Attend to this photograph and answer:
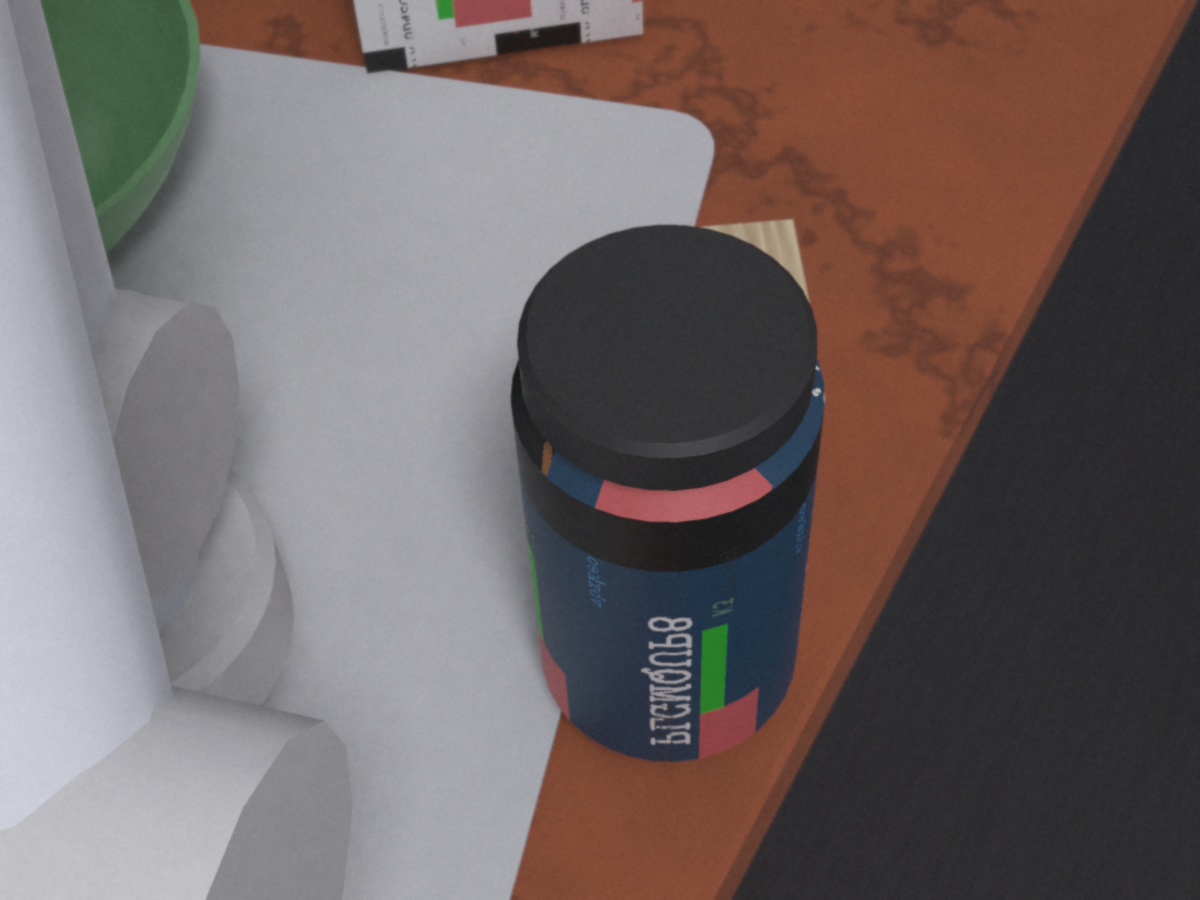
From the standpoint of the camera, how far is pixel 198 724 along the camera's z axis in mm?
246

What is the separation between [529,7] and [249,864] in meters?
0.402

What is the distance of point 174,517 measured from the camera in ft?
1.311

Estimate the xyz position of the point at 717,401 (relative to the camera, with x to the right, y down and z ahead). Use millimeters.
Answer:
(23, -9, 352)

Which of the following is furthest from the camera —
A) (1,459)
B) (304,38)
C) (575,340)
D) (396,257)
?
(304,38)

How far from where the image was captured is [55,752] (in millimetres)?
233

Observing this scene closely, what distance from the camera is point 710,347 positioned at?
359 millimetres

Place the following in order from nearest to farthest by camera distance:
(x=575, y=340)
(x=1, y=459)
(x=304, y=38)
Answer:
(x=1, y=459) → (x=575, y=340) → (x=304, y=38)

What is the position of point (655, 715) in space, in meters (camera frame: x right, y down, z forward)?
(0.013, 0.062, 0.427)

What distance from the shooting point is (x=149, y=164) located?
50.2cm

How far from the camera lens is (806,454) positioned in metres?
0.368

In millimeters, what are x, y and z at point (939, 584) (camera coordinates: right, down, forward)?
(261, 103, 1409)

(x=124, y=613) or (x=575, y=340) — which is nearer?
(x=124, y=613)

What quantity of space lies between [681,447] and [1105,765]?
105.5cm

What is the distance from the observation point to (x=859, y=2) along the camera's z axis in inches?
24.23

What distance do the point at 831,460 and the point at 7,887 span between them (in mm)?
315

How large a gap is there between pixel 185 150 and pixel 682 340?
27.6 centimetres

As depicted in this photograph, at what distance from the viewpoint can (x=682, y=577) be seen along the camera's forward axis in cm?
37.7

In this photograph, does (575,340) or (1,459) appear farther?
(575,340)

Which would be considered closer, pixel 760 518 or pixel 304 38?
pixel 760 518

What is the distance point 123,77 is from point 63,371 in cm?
36.7

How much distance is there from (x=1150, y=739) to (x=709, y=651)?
1.010m

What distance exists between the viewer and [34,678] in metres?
0.230
